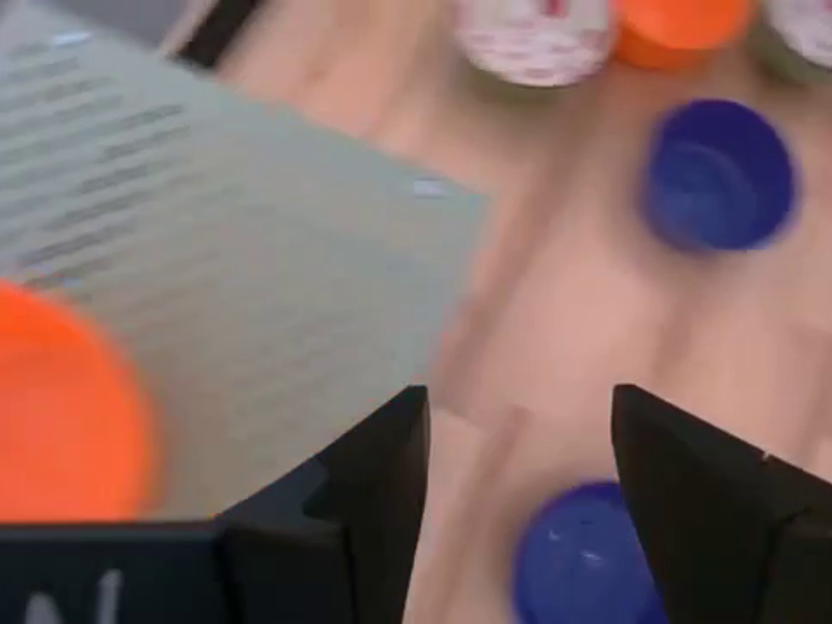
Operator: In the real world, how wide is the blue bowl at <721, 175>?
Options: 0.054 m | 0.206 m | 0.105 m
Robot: 0.105 m
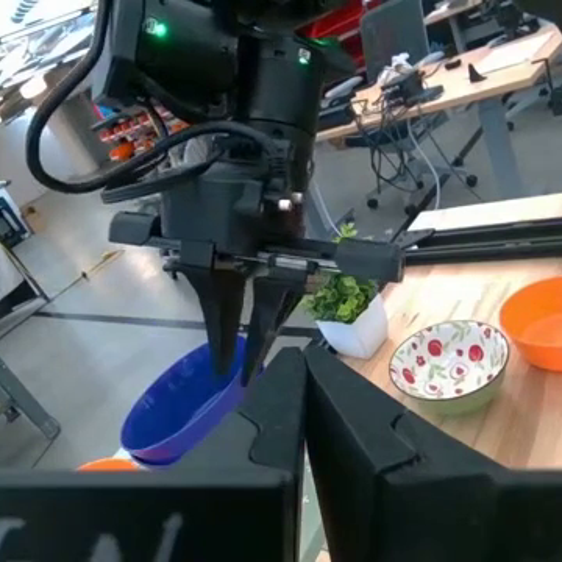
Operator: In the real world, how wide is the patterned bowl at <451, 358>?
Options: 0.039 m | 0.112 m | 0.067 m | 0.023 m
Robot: 0.112 m
